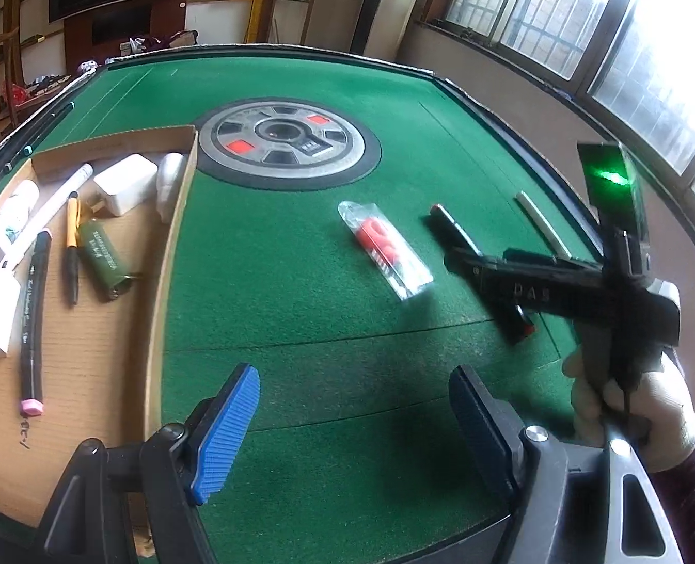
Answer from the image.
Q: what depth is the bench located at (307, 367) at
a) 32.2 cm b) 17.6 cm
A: b)
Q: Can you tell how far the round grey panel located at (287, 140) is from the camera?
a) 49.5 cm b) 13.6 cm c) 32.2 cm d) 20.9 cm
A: c)
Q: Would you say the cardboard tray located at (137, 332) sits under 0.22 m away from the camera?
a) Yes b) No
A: a)
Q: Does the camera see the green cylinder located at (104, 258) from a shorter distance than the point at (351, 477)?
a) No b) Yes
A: a)
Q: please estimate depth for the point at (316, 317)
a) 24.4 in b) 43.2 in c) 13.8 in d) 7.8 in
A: d)
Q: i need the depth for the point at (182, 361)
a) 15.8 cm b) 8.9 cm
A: a)
